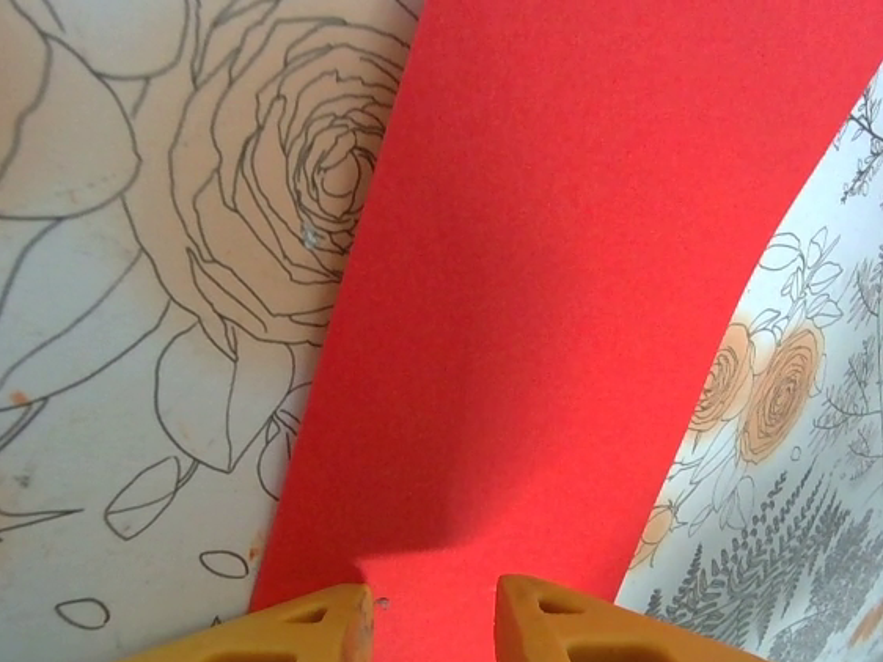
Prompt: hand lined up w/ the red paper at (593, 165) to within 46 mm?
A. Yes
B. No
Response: B.

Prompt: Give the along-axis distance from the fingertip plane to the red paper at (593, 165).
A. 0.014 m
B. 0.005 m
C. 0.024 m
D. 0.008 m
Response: C.

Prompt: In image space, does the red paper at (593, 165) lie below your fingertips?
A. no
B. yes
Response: A.

